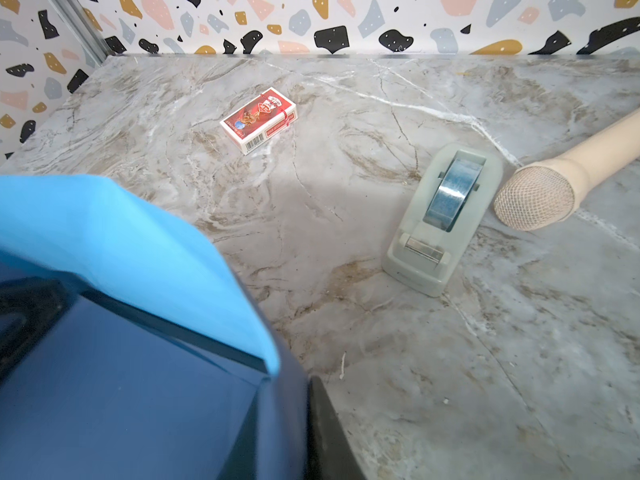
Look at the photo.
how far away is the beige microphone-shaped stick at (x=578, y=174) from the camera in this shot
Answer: Approximately 226 mm
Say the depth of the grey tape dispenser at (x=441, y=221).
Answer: Approximately 225 mm
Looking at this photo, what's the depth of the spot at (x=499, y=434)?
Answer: Approximately 192 mm
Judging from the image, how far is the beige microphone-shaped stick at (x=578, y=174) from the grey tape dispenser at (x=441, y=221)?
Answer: Approximately 104 mm
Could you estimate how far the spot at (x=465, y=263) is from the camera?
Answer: Approximately 248 mm
